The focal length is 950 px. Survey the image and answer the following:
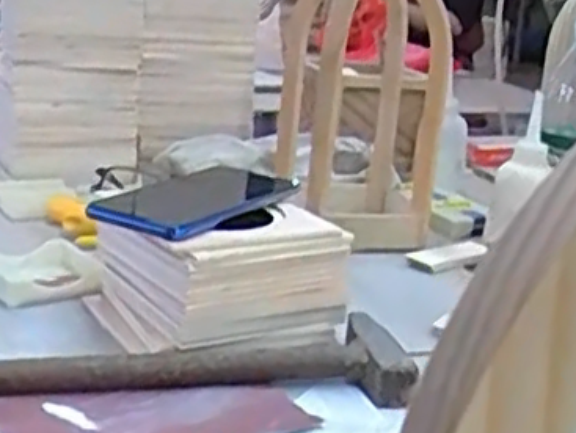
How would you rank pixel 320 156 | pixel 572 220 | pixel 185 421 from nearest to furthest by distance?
pixel 572 220
pixel 185 421
pixel 320 156

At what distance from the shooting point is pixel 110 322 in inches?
25.21

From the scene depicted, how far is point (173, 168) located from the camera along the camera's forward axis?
94.3 cm

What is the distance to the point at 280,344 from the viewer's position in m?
0.58

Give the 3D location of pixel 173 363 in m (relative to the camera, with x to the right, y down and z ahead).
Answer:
(-0.066, 0.085, 0.550)

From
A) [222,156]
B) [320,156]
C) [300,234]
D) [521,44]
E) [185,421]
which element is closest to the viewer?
[185,421]

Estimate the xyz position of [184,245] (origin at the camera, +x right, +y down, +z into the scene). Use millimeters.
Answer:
(-61, 17, 564)

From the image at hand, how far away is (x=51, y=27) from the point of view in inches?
36.14

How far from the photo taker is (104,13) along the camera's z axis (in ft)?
3.05

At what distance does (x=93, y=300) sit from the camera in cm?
66.4

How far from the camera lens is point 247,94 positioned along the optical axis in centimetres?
101.4

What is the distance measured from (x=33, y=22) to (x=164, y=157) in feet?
0.59

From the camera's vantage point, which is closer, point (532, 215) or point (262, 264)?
point (532, 215)

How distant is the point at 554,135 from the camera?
36.82 inches

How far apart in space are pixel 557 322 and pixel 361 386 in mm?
473

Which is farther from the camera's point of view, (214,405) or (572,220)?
(214,405)

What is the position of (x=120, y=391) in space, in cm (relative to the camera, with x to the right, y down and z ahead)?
(-9.3, 9.7, 53.1)

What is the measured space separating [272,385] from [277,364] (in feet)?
0.04

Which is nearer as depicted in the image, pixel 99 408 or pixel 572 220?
pixel 572 220

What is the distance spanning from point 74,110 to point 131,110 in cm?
6.0

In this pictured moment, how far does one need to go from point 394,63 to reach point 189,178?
0.760ft

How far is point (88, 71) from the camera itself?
93.9cm

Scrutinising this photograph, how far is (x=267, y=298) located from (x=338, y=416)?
9.5 centimetres
